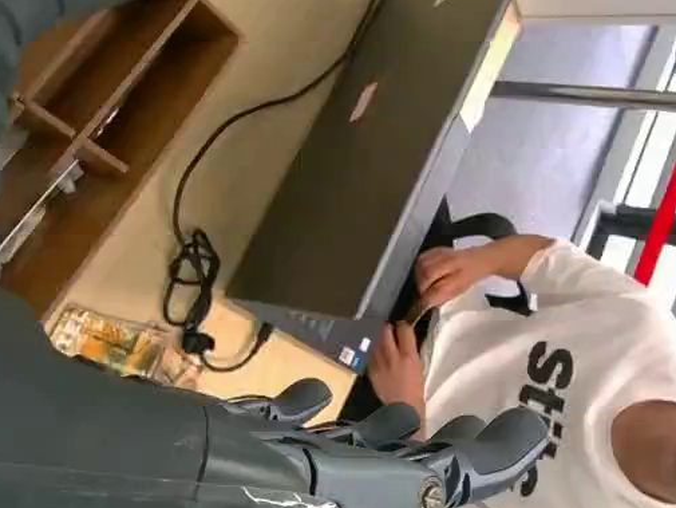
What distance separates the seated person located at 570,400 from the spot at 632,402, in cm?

9.2cm.

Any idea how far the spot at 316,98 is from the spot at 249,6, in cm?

10.5cm.

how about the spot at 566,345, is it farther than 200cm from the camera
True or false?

False.

